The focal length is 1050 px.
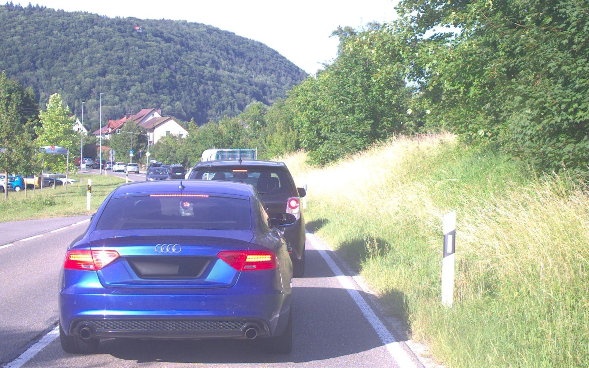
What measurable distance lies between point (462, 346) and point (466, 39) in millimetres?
20521

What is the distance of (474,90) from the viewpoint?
27.5 m

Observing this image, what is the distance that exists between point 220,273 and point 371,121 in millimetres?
50995

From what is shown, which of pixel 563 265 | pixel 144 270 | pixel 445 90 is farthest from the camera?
pixel 445 90

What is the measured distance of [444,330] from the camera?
9.24 m

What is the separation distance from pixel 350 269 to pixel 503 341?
25.0 feet

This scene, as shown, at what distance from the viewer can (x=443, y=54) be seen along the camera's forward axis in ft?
79.6

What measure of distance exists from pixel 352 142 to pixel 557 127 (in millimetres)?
39110

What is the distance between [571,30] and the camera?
67.6 ft

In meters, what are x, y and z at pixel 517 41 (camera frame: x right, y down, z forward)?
(4.45, -2.74, 20.81)

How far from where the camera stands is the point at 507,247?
1320cm

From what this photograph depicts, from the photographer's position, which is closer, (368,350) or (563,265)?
(368,350)

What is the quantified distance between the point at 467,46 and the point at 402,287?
17.4 metres

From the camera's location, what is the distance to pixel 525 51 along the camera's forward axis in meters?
20.9

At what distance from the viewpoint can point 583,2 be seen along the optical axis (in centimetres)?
1766

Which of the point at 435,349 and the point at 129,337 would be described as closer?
the point at 129,337

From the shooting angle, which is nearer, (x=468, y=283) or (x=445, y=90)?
(x=468, y=283)

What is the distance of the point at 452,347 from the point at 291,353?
129cm

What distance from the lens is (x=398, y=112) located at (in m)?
58.6

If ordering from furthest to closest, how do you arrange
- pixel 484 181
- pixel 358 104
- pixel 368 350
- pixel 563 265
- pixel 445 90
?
pixel 358 104
pixel 445 90
pixel 484 181
pixel 563 265
pixel 368 350

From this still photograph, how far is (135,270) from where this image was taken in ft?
24.1

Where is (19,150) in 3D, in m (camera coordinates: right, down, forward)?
(-15.40, -1.66, 59.28)

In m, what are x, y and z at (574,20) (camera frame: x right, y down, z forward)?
(4.99, -2.81, 18.60)
